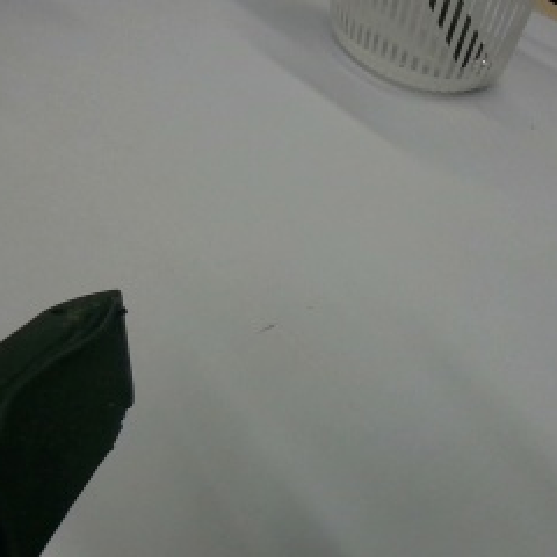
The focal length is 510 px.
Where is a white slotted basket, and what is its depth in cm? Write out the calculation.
Location: (435, 42)
Opposite edges: (344, 46), (514, 46)
Span in the image = 514 - 344 = 170 px
Actual span: about 10.4 cm
Depth = focal length * actual span / span in the image = 510 * 10.4 / 170 = 31.2 cm
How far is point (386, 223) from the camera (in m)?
0.234
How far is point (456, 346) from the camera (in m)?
0.194
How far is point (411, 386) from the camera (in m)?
0.181
